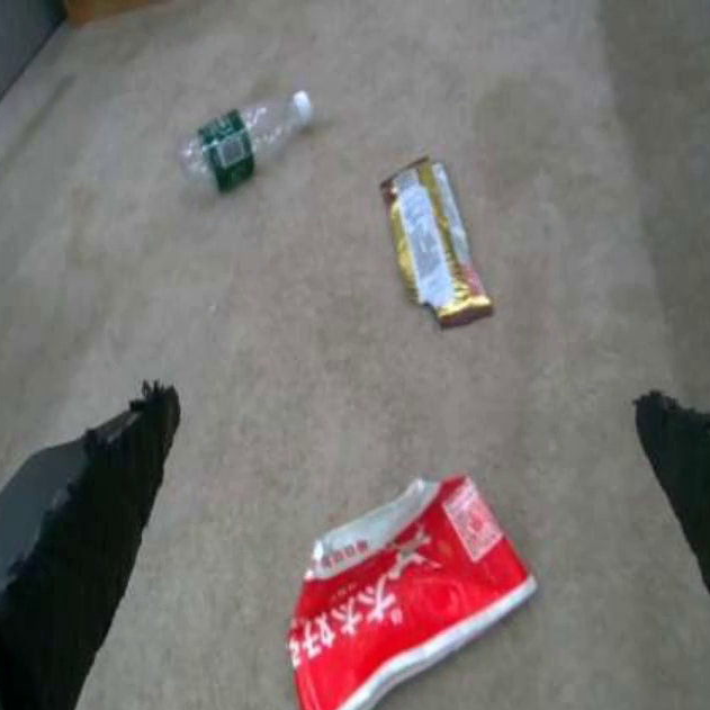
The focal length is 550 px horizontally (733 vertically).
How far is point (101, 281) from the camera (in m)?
0.67
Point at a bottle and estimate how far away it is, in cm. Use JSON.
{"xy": [219, 155], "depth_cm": 67.7}
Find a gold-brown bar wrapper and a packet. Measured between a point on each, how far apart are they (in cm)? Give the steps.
Gold-brown bar wrapper: at (438, 271), depth ≈ 52.0 cm
Packet: at (415, 577), depth ≈ 36.6 cm
Difference in the image plane ≈ 18.5 cm
Depth difference = 52.0 - 36.6 = 15.4 cm
Distance = sqrt(difference in the image plane^2 + depth difference^2) = sqrt(18.5^2 + 15.4^2) = 24.1 cm
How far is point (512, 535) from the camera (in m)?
0.39
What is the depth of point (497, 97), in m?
0.67
